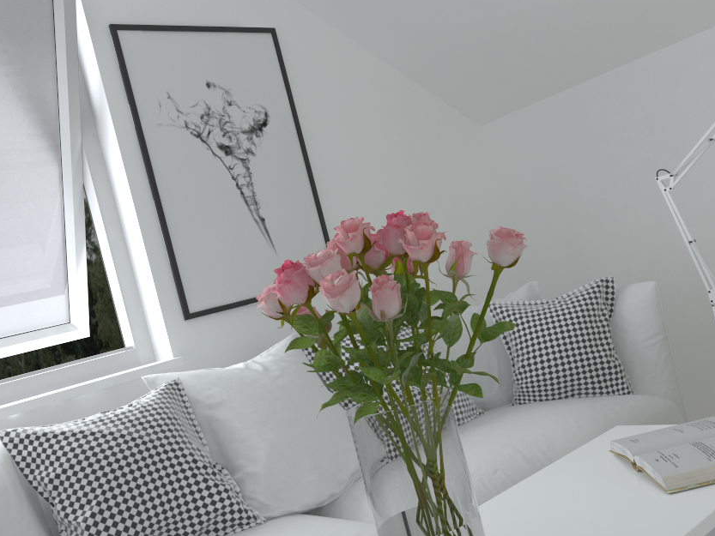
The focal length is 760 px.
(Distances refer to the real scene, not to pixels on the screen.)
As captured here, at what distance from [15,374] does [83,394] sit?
15.0ft

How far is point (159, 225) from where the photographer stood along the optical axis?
8.70 feet

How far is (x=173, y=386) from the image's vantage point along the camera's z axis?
2.21 metres

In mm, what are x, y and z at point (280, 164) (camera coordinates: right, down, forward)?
(-308, -412, 3029)

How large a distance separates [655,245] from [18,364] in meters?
5.25

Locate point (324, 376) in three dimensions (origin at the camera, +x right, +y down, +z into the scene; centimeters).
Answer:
(-11, 35, 248)

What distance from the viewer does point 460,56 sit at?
11.2ft

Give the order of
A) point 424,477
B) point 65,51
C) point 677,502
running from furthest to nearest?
1. point 65,51
2. point 677,502
3. point 424,477

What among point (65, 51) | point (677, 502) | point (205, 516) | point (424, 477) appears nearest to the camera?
point (424, 477)

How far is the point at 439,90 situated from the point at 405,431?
2799 millimetres

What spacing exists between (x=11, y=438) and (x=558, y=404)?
168 cm

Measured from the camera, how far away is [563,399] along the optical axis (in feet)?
8.67

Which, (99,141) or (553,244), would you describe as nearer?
(99,141)

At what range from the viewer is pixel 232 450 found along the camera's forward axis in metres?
2.13

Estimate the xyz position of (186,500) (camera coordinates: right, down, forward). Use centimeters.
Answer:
(-44, 60, 194)

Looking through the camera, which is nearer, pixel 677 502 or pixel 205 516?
pixel 677 502

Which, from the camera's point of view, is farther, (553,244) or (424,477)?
(553,244)

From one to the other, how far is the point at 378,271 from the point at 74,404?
4.93 ft

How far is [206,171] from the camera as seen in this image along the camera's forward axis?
110 inches

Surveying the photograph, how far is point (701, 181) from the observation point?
3131mm

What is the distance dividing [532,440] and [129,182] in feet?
5.16

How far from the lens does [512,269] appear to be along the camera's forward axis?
3852 mm

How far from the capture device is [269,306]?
1194 millimetres
